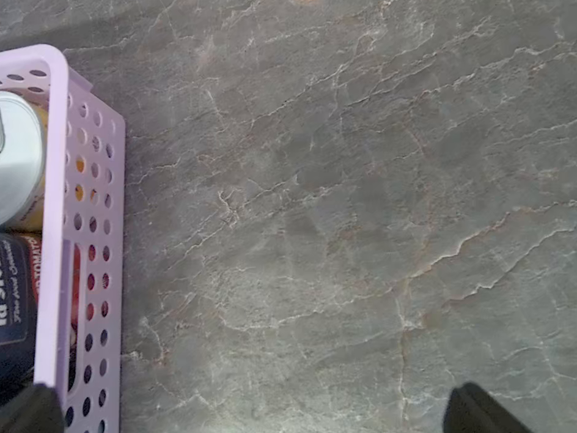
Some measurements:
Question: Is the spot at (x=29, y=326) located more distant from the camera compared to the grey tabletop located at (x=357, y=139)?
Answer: No

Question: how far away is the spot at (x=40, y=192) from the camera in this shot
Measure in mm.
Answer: About 207mm

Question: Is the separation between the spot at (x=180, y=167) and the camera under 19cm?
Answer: No

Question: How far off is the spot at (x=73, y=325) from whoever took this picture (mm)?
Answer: About 209mm

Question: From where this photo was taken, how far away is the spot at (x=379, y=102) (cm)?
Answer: About 25.0cm

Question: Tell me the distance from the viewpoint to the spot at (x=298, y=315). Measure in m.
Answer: About 0.243m

